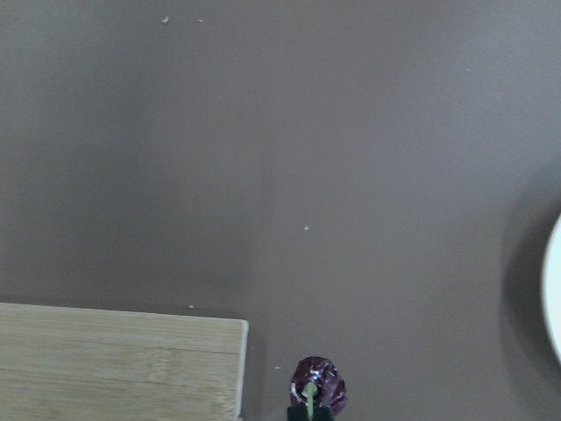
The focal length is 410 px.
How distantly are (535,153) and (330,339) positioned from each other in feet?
0.663

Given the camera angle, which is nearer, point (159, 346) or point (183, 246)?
point (159, 346)

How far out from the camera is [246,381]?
0.282m

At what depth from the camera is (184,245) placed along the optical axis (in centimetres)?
30.3

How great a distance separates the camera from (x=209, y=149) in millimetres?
315

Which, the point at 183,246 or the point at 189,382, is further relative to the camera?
the point at 183,246

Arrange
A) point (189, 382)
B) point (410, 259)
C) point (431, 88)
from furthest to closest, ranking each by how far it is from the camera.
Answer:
point (431, 88) → point (410, 259) → point (189, 382)

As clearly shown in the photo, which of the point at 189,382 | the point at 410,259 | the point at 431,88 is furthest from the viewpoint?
the point at 431,88

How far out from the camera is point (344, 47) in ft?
1.057

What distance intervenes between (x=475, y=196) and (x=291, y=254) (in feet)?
0.460

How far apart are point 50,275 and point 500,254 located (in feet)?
1.079

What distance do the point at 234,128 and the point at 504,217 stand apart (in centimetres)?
20.9

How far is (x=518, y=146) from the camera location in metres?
0.300

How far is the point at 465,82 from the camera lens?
31.1cm

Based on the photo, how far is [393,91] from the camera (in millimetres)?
313

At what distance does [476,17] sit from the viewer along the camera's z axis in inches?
12.60

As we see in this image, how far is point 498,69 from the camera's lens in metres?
0.311

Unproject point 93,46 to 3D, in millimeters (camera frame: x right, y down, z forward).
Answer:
(-155, -137, 336)

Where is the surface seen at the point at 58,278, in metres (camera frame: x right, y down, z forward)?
(-0.166, 0.049, 0.304)

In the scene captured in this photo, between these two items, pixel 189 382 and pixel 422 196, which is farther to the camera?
pixel 422 196

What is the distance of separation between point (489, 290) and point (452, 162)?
0.311 feet

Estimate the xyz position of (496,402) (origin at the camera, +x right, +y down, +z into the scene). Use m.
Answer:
(0.144, 0.127, 0.272)

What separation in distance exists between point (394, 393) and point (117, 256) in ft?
0.724
